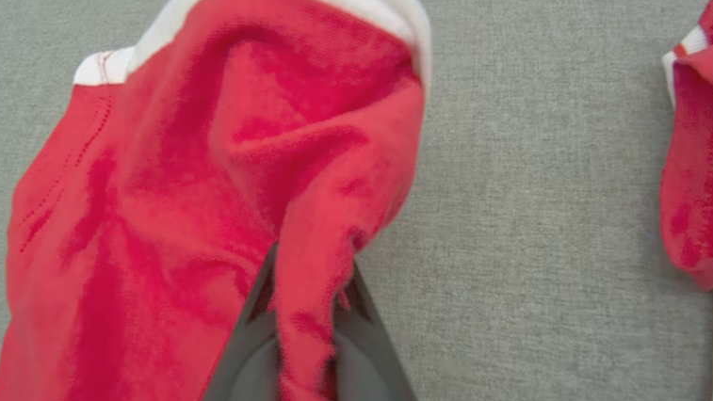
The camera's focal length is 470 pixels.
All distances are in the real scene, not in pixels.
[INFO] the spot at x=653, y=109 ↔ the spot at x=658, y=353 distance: 9.2 centimetres.
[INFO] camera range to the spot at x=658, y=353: 15.3 centimetres.
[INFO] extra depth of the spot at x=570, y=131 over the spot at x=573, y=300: 2.9 centimetres.
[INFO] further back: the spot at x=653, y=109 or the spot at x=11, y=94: The spot at x=11, y=94.
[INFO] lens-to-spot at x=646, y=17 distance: 21.5 centimetres.
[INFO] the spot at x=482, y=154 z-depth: 18.9 centimetres.
